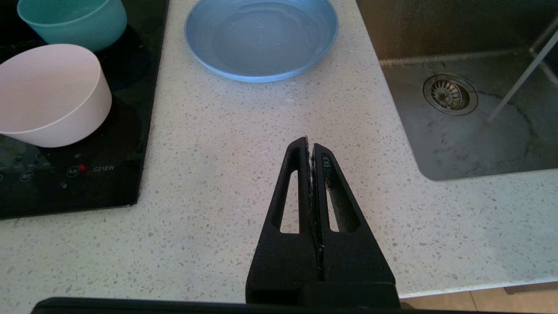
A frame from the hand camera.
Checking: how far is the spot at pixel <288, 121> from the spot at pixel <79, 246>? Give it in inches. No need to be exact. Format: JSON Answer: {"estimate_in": 10}
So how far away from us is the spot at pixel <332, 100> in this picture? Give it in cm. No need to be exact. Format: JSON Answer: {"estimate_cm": 35}
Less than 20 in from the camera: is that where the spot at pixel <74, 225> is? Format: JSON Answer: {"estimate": true}
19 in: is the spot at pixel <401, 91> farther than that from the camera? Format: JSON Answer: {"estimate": true}
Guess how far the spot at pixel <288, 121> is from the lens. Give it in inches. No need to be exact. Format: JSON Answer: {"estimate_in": 13}
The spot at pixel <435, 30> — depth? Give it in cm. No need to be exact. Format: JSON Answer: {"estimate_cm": 62}
